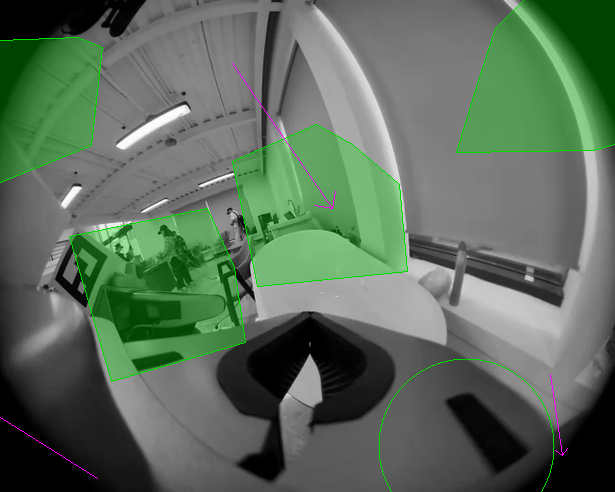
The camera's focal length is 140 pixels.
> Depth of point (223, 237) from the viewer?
about 405cm
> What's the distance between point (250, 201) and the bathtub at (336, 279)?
about 415cm
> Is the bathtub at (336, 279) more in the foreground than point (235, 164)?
yep
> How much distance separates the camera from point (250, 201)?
about 431cm
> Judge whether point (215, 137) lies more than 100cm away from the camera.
yep
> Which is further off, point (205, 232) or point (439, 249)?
point (205, 232)
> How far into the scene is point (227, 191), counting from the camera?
about 418cm
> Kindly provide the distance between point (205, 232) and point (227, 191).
about 154cm
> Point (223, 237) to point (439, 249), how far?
about 477cm
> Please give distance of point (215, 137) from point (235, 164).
about 149cm
